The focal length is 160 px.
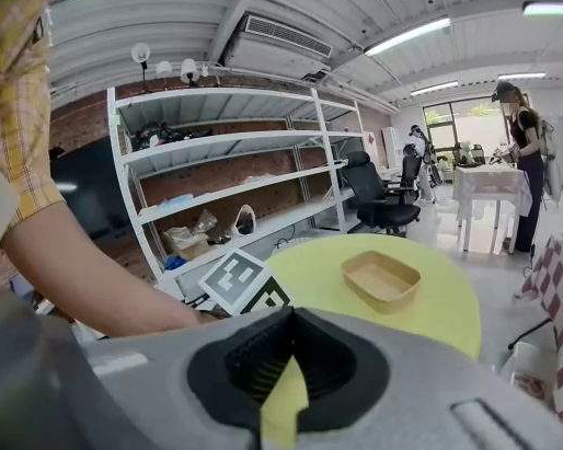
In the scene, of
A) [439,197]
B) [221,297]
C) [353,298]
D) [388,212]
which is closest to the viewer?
[221,297]

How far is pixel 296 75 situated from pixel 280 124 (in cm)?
88.4

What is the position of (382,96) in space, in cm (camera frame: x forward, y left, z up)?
(359.3, -288.0, 372.3)

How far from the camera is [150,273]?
1.475 meters

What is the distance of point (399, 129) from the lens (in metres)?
4.348

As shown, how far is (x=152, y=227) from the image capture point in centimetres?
141.7

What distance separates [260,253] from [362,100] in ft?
13.574

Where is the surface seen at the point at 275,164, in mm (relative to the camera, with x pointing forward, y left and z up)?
(2233, 88, 838)

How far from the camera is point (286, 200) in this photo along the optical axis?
2380 millimetres

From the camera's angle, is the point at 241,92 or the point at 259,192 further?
the point at 259,192

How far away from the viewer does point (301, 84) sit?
2.257 meters

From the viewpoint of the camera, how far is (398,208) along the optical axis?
1.565m

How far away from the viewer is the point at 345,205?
300.3 centimetres

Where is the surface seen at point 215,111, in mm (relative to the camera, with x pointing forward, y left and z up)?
(1434, 680, 1146)

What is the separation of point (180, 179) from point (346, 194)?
207.8cm

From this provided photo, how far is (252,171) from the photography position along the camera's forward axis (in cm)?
205.3

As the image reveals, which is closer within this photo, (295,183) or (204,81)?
(204,81)

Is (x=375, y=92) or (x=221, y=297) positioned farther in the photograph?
(x=375, y=92)

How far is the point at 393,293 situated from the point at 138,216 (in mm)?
1421

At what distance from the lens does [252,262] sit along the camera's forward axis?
18.5 centimetres

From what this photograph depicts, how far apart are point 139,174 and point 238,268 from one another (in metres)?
1.805

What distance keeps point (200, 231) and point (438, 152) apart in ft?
21.420

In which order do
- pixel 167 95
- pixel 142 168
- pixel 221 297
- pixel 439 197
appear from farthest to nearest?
pixel 439 197 > pixel 142 168 > pixel 167 95 > pixel 221 297
